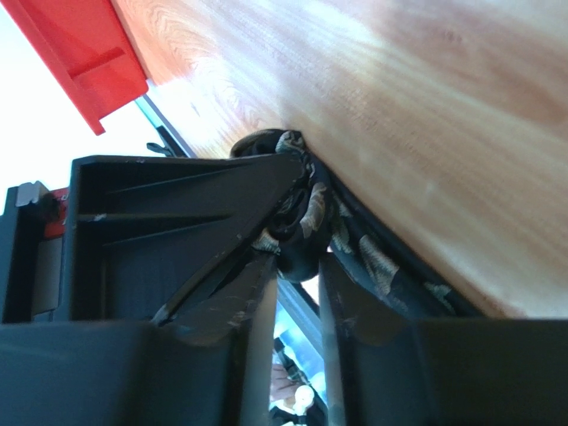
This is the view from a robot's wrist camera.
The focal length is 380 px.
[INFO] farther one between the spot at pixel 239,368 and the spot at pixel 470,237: spot at pixel 470,237
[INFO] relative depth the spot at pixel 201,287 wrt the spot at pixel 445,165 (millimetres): 28
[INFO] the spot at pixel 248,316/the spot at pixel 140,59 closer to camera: spot at pixel 248,316
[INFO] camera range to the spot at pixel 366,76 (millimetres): 98
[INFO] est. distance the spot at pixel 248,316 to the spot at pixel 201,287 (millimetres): 38
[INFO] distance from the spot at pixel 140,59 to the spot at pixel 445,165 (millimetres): 388
